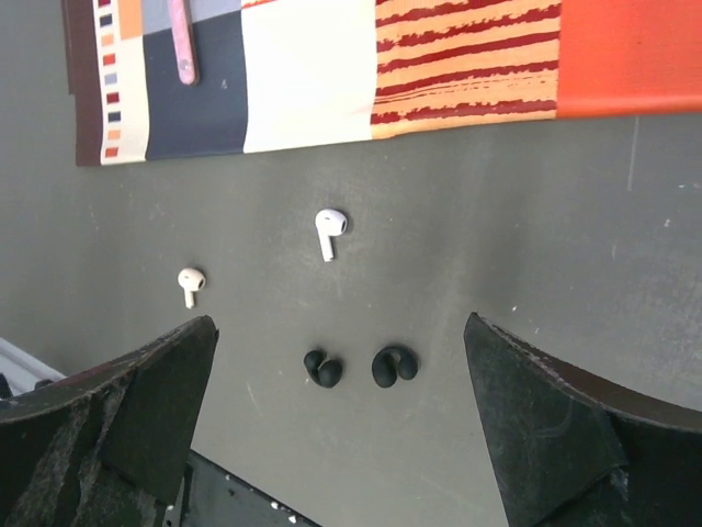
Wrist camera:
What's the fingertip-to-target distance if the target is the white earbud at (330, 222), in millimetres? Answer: 115
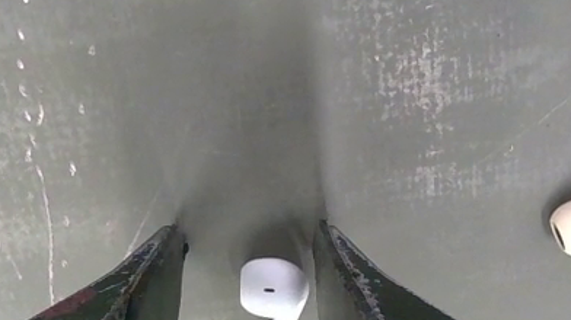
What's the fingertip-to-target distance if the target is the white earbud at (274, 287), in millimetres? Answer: 15
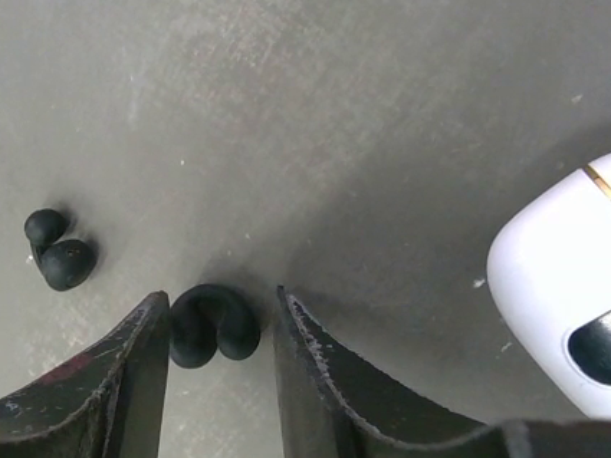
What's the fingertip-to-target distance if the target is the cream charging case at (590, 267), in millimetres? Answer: 84
